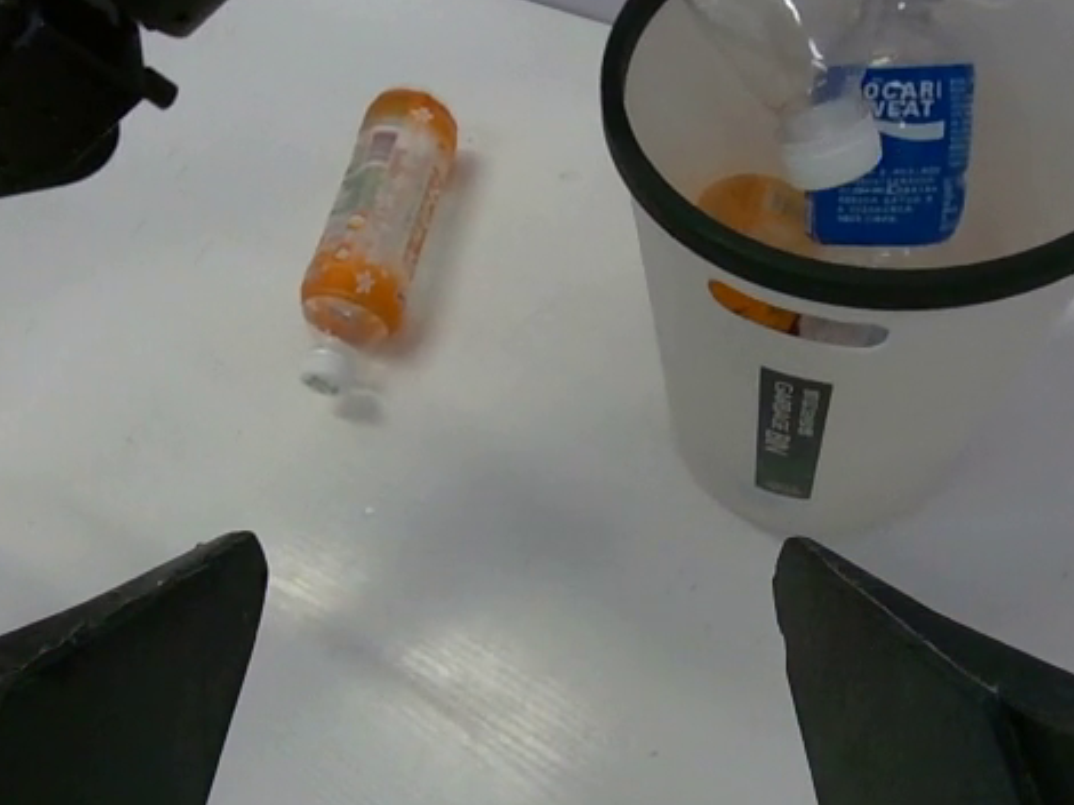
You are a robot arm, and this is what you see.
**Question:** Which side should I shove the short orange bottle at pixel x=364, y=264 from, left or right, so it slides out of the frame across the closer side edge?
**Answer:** right

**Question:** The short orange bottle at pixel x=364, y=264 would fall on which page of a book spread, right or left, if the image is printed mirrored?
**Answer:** right

